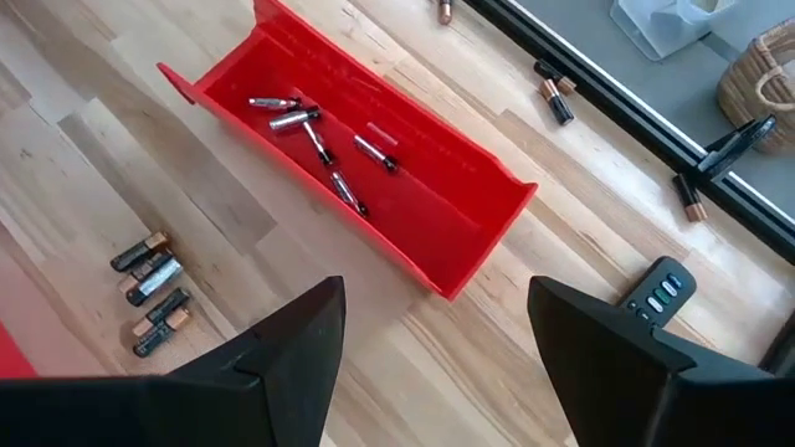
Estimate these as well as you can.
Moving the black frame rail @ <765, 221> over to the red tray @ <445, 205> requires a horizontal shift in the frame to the left.
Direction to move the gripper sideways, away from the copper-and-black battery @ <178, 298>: right.
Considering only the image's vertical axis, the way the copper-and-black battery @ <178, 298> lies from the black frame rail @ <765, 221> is down.
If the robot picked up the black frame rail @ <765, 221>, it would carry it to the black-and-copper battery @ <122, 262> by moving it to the left in the frame.
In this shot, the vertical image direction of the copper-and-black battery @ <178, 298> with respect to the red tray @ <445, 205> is down.
